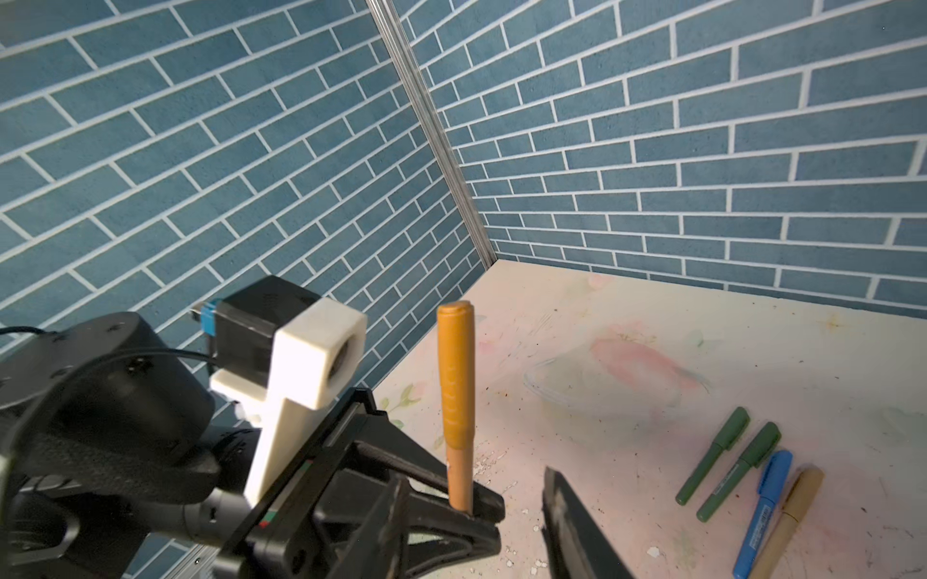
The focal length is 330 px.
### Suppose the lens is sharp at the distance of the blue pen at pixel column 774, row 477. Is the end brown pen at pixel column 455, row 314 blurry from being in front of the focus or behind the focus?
in front of the focus

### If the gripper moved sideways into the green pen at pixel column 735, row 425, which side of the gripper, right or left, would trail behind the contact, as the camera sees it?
left

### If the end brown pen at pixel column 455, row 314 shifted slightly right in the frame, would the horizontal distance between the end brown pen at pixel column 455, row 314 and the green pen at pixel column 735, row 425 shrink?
yes

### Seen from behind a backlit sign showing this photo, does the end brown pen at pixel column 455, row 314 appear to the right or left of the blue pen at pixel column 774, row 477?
right

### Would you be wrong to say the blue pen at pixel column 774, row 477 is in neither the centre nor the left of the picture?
no

